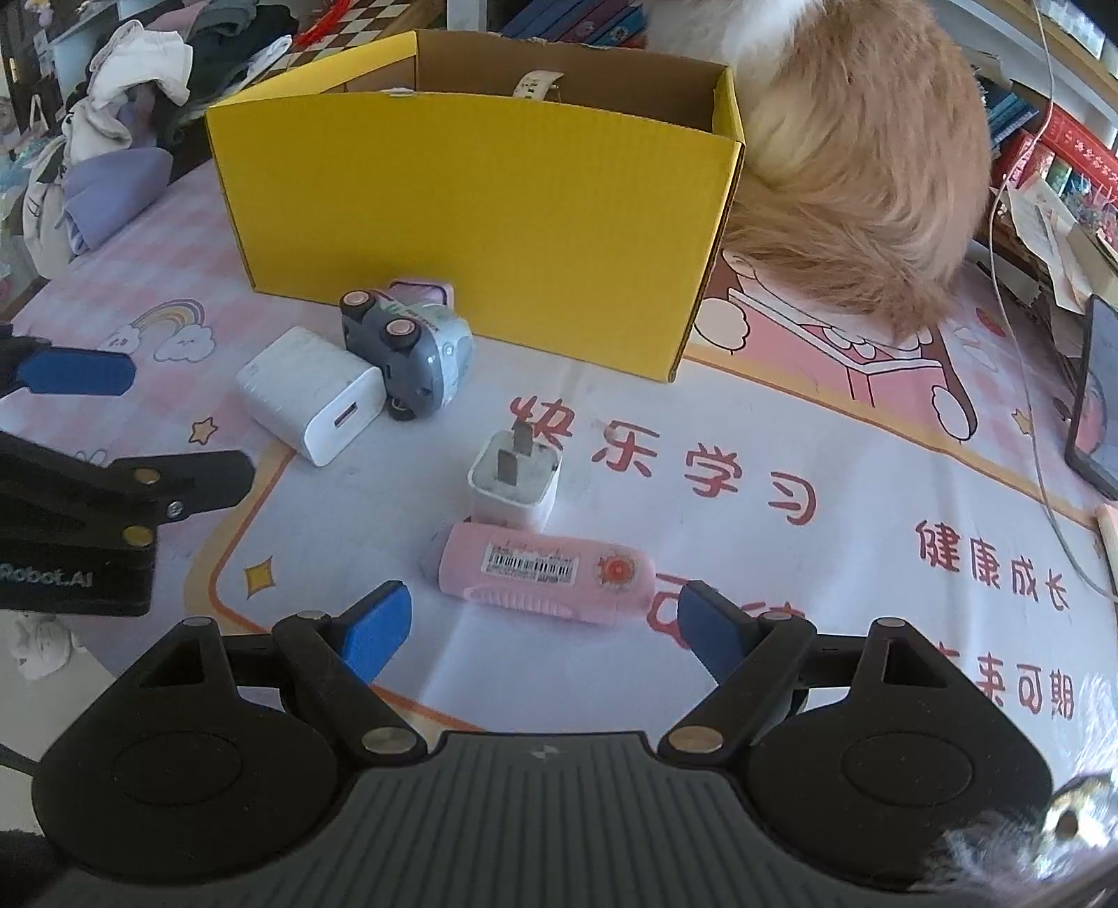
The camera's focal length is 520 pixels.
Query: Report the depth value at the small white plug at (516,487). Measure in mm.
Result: About 162mm.
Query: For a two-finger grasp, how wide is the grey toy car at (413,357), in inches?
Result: About 1.5in.
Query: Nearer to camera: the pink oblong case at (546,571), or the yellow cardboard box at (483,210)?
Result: The pink oblong case.
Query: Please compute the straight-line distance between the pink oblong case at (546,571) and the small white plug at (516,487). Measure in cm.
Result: About 2.7cm.
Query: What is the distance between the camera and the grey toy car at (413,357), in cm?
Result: About 18.2cm.
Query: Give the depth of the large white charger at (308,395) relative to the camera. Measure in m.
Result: About 0.180m.
